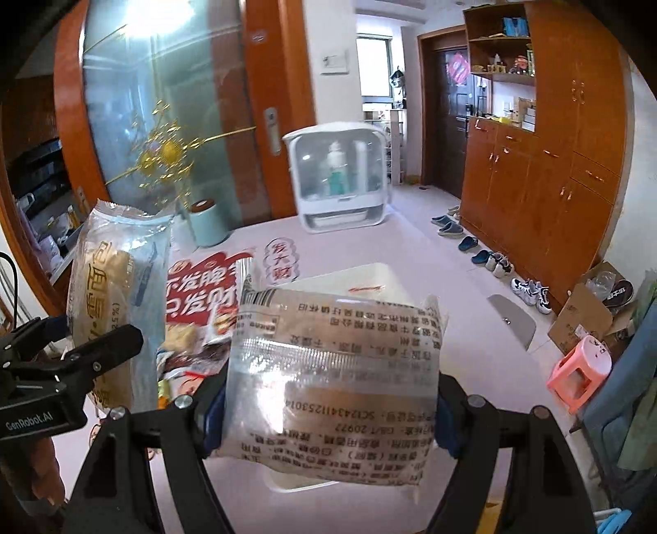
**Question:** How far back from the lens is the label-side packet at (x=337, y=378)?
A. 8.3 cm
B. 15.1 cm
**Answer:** A

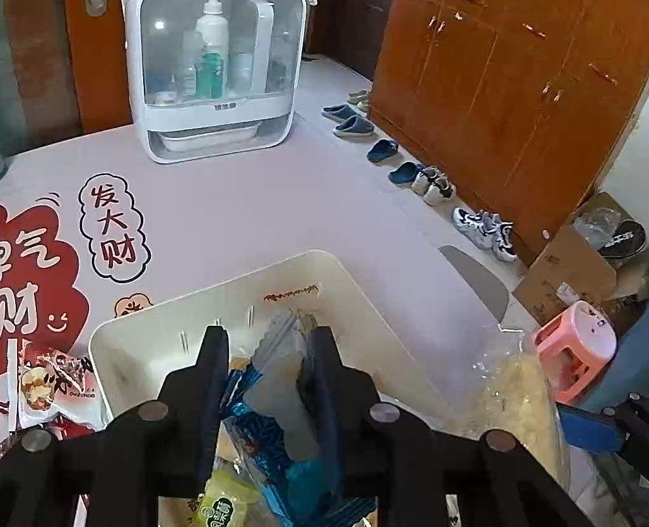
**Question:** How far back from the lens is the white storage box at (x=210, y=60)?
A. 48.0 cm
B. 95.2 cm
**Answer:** A

